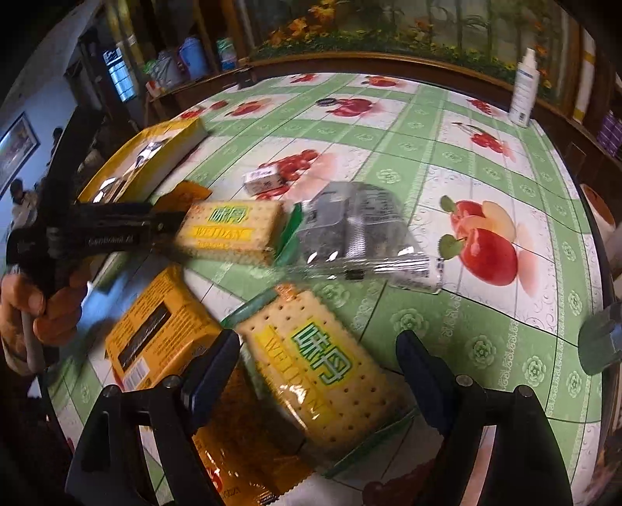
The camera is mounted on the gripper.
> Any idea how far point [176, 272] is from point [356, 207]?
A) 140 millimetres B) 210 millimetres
A
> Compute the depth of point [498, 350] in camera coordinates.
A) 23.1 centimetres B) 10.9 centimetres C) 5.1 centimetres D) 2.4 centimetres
B
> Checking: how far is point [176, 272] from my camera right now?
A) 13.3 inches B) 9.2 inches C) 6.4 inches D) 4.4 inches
C
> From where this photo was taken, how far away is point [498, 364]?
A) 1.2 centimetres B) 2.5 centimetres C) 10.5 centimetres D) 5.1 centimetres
C
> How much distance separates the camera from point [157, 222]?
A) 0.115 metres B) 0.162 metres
B
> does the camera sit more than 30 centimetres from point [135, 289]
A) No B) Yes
A
